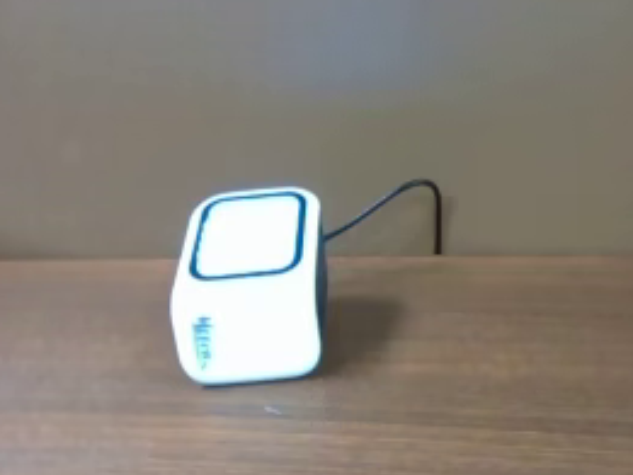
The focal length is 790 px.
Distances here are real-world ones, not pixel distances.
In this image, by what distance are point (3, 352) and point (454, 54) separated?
39.0cm

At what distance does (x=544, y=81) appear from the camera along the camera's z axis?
0.561 metres

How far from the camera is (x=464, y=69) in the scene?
577 millimetres

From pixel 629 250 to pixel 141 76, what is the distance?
1.356 feet

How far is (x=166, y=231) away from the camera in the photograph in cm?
72.7

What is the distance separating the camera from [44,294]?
2.286 feet

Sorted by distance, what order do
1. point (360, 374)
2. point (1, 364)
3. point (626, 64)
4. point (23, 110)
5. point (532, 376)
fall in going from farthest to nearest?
point (23, 110) → point (1, 364) → point (626, 64) → point (360, 374) → point (532, 376)

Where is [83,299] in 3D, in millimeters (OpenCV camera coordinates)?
(-183, 51, 673)

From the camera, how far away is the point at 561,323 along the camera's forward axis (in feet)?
1.664

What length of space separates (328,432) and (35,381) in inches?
8.80

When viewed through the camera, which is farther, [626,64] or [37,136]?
[37,136]

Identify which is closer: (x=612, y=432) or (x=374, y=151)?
(x=612, y=432)

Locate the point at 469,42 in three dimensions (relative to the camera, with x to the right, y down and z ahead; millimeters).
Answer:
(112, -142, 569)

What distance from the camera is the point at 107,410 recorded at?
0.503 m

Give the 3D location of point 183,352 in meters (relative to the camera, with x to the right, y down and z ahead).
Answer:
(-0.080, 0.072, 0.502)

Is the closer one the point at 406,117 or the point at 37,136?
the point at 406,117

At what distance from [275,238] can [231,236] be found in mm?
30

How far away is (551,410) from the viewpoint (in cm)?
42.0

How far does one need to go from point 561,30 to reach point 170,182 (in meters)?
0.349

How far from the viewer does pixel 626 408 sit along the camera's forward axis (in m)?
0.410

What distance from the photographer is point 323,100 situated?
2.050ft

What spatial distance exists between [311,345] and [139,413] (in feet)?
0.361

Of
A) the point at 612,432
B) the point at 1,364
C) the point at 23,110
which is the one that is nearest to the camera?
the point at 612,432
